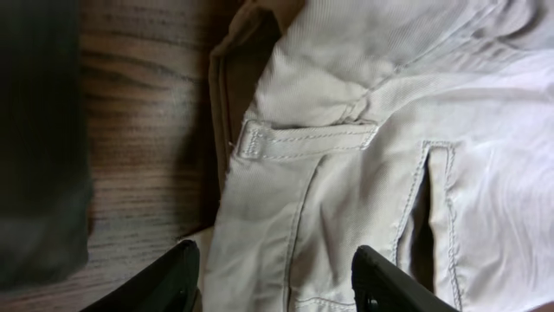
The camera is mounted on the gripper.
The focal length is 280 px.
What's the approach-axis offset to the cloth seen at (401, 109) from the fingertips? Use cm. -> about 6.7 centimetres
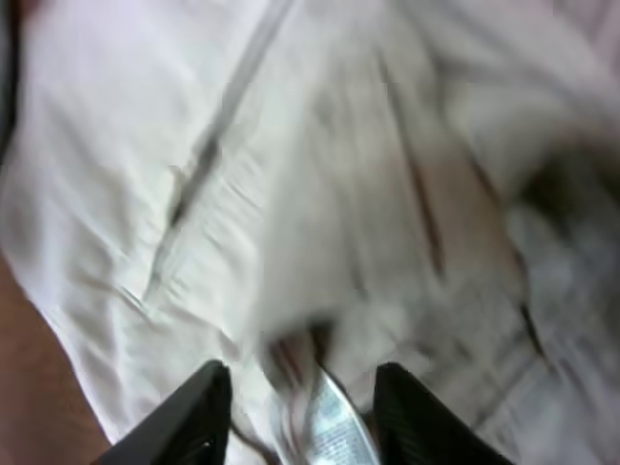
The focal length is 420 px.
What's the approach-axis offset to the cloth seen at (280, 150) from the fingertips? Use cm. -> about 11.8 centimetres
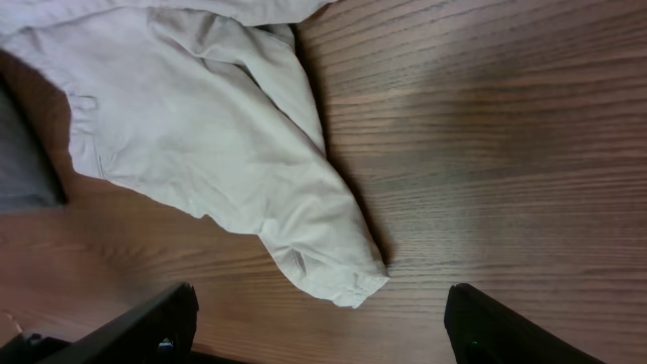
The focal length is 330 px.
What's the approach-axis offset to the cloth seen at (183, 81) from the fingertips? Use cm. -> about 25.4 centimetres
